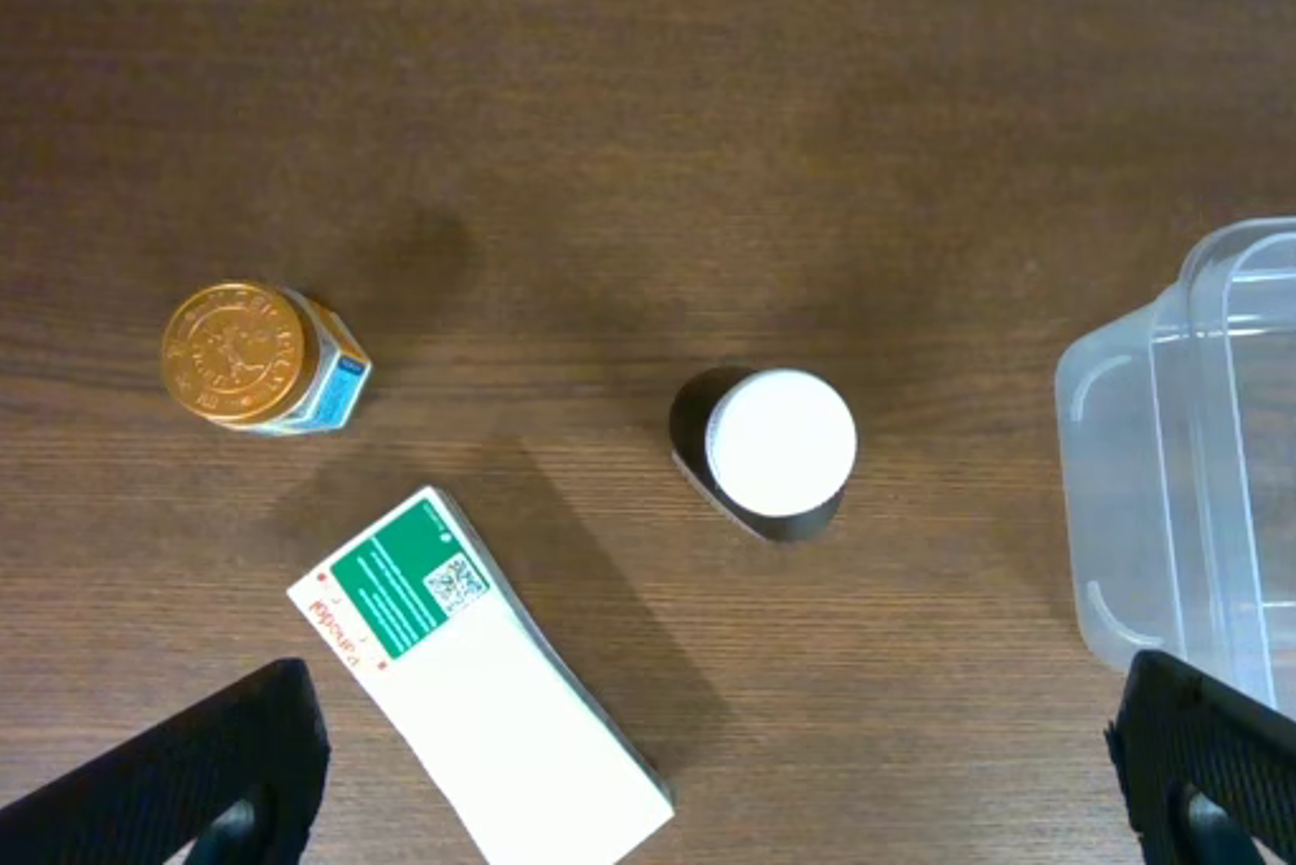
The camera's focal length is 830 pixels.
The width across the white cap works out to 0.030 meters.
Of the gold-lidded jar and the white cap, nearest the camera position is the white cap.
